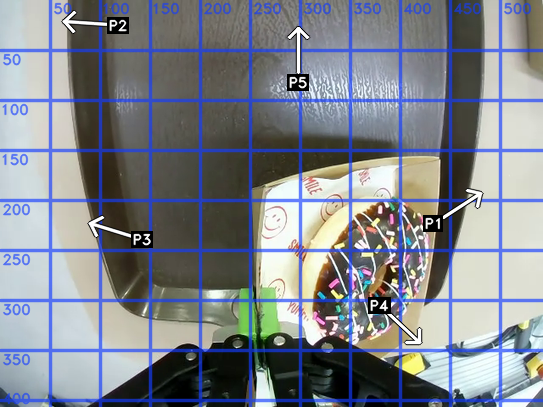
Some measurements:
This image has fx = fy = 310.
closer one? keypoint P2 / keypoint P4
Keypoint P2

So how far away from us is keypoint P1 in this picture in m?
0.235 metres

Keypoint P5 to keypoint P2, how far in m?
0.178 metres

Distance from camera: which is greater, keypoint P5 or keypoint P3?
Keypoint P3

